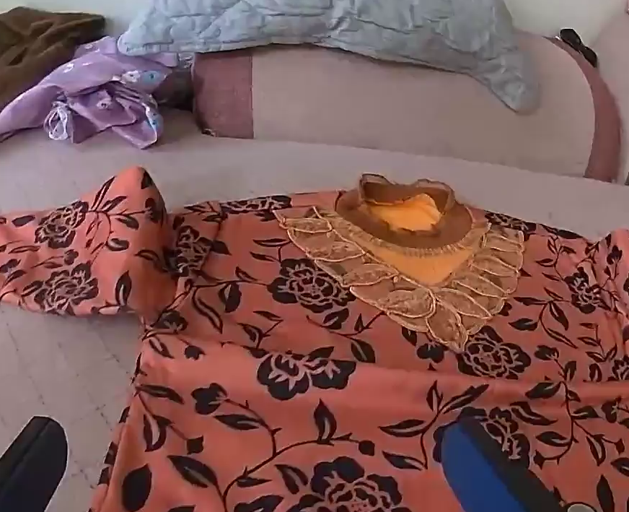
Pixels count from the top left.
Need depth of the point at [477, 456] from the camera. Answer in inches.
3.7 inches

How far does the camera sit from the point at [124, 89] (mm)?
584 millimetres

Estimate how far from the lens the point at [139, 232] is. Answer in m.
0.365 metres

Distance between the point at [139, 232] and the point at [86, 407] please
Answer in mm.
160 millimetres

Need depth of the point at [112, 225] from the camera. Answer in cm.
37.2 centimetres

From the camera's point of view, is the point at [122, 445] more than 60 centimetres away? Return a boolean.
false

